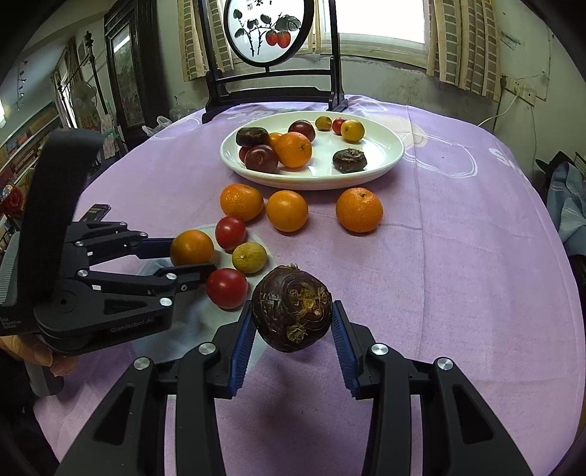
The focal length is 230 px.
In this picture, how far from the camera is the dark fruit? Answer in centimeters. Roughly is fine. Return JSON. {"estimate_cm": 10}
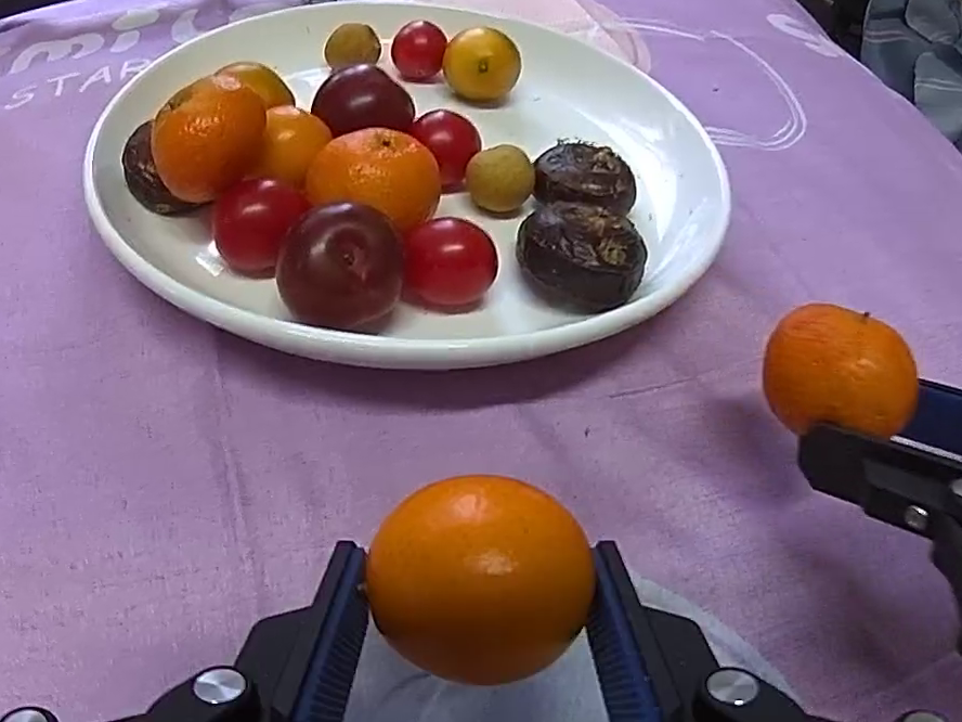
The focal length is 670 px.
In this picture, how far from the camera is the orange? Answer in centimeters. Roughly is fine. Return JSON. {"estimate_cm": 10}
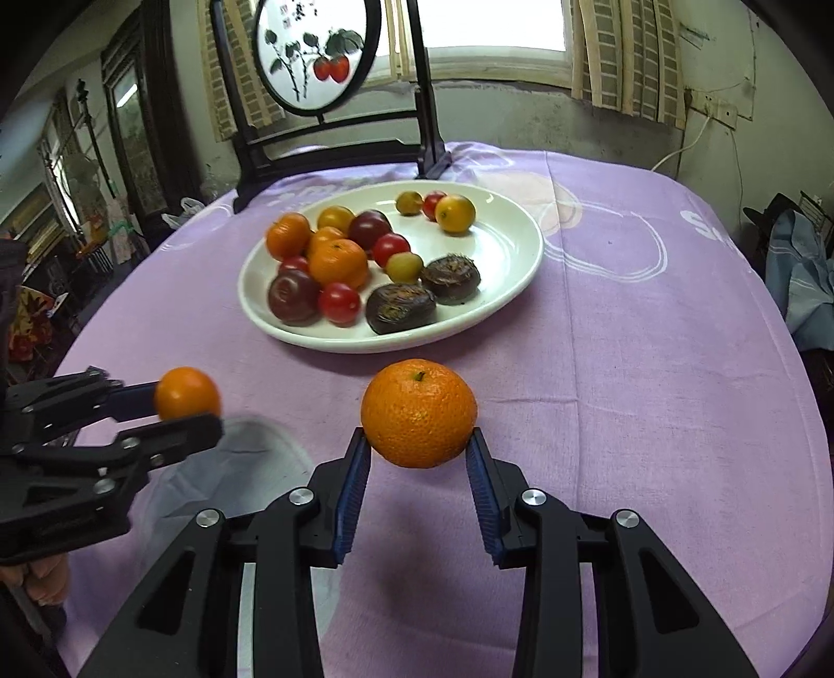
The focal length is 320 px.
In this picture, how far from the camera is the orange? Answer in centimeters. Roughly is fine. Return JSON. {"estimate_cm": 11}
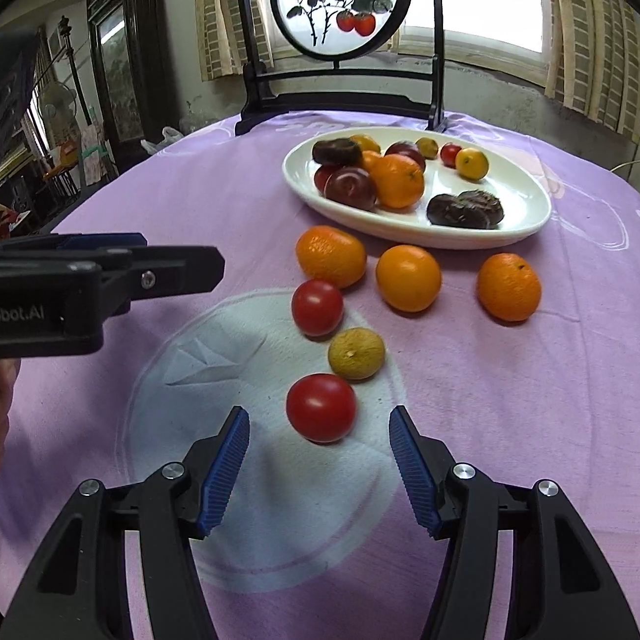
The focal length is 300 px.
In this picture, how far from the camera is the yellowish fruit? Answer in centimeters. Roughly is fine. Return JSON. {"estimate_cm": 14}
